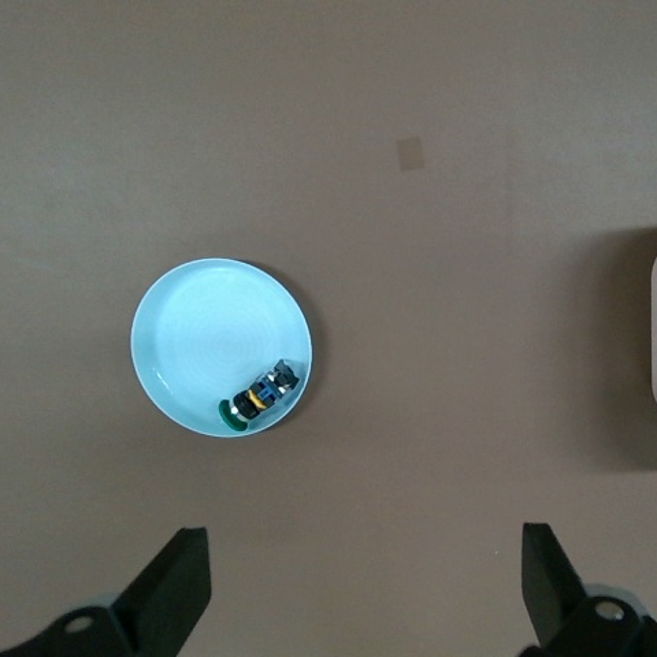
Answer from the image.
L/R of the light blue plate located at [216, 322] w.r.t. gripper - left
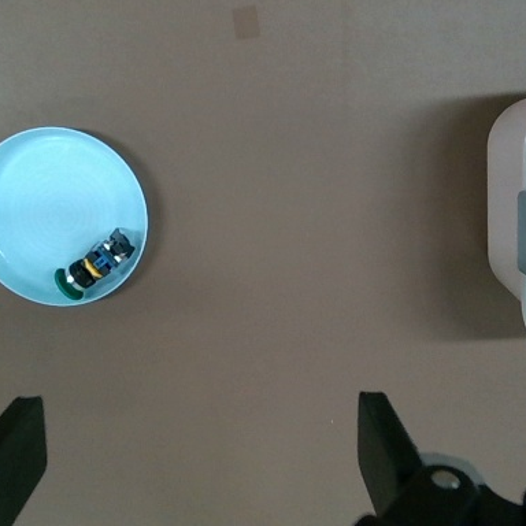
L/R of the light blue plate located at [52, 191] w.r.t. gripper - left
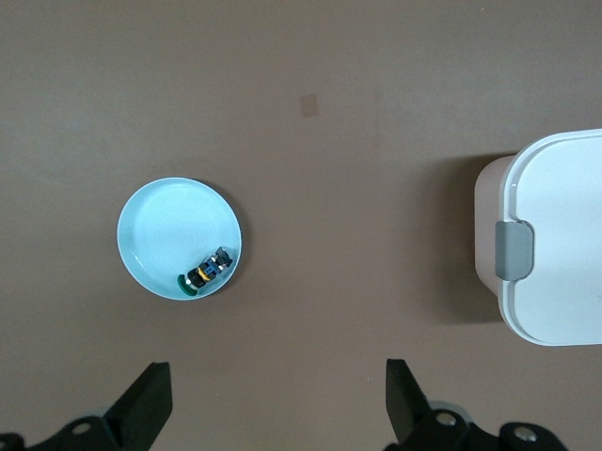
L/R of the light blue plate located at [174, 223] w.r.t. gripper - left
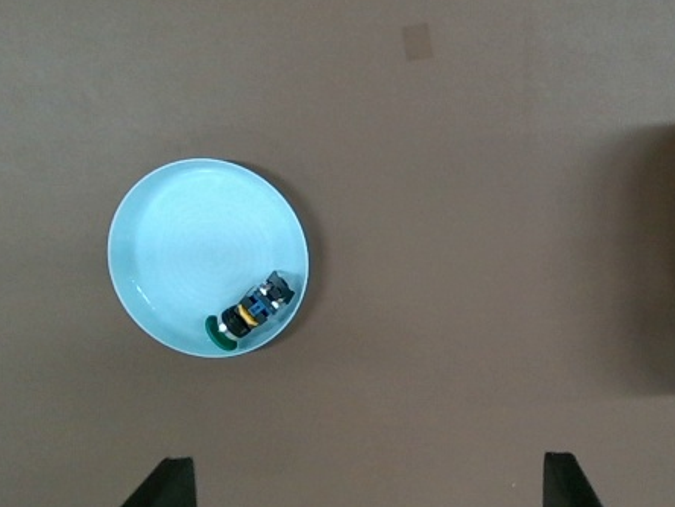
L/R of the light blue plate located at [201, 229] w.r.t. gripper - left
